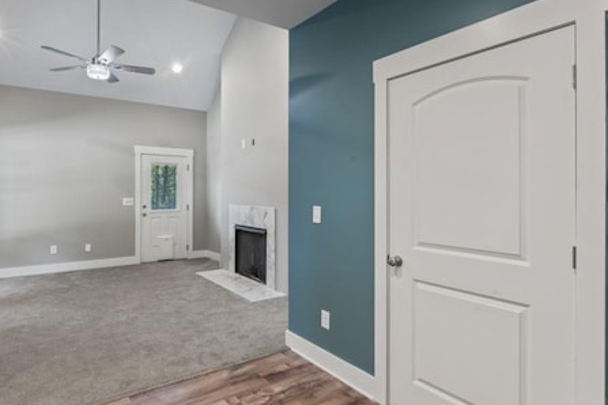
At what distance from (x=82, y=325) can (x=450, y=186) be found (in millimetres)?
3486

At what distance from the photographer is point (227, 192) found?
585 centimetres

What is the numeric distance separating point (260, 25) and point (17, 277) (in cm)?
515

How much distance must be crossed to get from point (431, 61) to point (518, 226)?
0.92 m

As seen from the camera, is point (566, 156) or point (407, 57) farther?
point (407, 57)

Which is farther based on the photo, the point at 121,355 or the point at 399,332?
the point at 121,355

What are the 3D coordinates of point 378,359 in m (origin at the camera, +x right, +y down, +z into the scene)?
(0.44, 0.95, 2.34)

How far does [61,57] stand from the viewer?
492cm

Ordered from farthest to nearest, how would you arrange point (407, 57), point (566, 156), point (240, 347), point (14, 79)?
point (14, 79)
point (240, 347)
point (407, 57)
point (566, 156)

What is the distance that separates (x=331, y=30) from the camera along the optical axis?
2583 millimetres

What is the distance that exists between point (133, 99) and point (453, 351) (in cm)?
619

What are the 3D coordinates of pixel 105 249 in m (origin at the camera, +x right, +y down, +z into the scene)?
(-3.44, 0.80, 5.95)

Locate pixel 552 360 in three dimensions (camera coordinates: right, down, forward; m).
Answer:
(1.00, 0.64, 1.66)

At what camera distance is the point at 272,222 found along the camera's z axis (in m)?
4.81

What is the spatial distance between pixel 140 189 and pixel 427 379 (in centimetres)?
566

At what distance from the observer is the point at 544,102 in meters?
1.62

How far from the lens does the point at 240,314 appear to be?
387 cm

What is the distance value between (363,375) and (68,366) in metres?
2.15

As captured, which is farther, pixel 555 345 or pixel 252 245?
pixel 252 245

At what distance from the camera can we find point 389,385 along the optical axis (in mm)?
2310

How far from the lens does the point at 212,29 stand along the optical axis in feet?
17.9

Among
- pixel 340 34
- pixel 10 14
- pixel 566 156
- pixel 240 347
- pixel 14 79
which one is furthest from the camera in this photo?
pixel 14 79

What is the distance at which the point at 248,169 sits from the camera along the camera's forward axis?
534 centimetres
